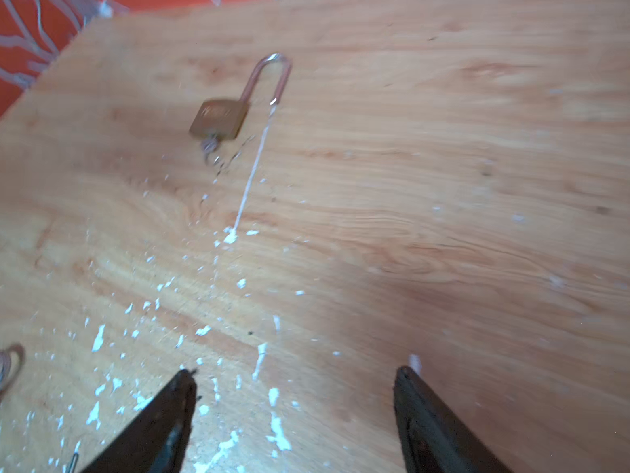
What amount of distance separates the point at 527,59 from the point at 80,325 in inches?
18.28

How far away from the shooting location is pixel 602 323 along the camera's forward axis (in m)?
0.169

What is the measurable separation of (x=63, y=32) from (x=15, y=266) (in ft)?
1.807

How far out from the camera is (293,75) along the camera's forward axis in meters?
0.315

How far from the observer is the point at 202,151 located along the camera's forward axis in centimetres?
29.6

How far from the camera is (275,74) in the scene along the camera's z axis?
0.324 metres

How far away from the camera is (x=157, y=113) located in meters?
0.344

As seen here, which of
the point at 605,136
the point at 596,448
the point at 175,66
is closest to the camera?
the point at 596,448

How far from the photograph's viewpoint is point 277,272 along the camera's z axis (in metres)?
0.219

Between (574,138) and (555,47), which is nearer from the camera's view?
(574,138)

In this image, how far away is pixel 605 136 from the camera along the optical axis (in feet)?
0.695

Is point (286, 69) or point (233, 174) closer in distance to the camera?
point (233, 174)

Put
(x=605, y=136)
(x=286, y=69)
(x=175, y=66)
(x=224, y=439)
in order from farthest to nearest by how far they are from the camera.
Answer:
(x=175, y=66)
(x=286, y=69)
(x=605, y=136)
(x=224, y=439)

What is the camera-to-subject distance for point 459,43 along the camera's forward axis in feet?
0.916

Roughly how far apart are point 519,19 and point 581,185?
18.3cm

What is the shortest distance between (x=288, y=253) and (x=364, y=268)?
0.062 m

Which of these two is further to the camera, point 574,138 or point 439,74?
point 439,74

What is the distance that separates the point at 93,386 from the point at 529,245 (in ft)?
1.113

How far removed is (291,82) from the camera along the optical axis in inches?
12.24

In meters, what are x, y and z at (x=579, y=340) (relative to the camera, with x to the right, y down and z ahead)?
(0.148, 0.055, 0.168)

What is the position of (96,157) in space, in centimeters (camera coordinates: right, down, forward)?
(-28.9, -9.7, 33.4)

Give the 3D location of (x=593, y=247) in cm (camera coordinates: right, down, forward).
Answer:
(17.4, 0.6, 18.5)

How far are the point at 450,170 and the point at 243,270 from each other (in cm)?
18.5
